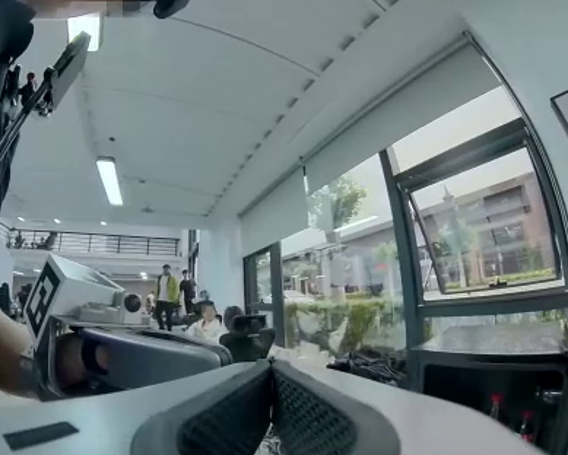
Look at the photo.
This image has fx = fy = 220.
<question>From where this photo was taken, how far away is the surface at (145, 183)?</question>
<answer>Its depth is about 296.1 cm.</answer>
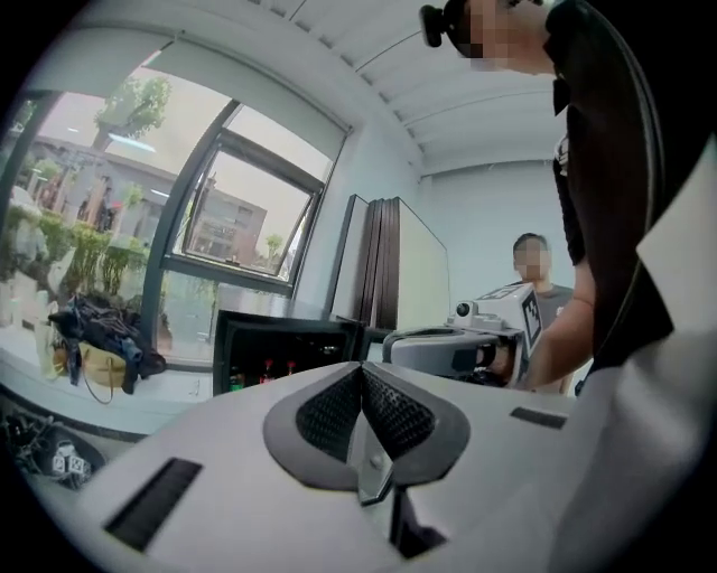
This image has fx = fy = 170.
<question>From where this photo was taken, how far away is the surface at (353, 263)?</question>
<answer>Its depth is about 108.4 cm.</answer>
